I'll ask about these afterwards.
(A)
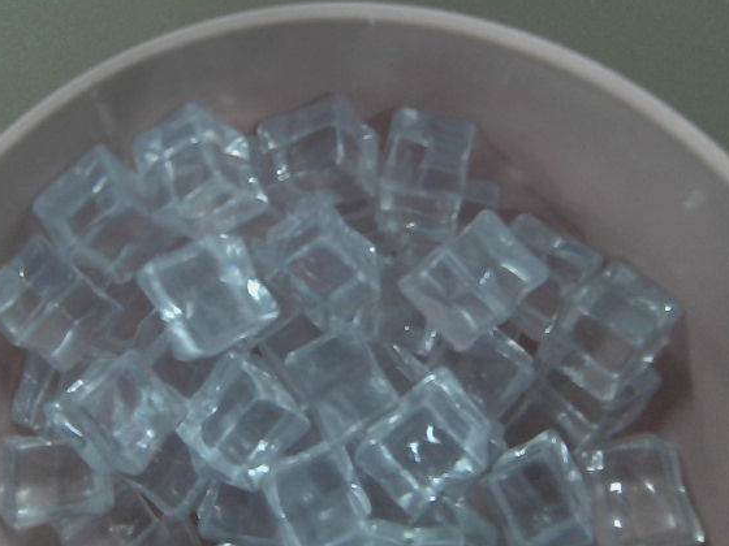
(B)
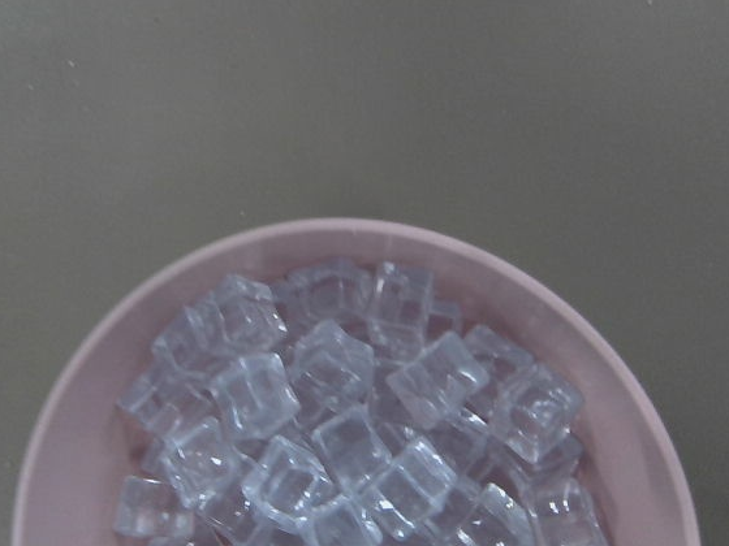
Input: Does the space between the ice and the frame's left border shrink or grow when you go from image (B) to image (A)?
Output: Shrink
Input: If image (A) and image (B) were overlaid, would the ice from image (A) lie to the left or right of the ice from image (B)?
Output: Left
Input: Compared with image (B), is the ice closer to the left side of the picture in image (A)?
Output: Yes
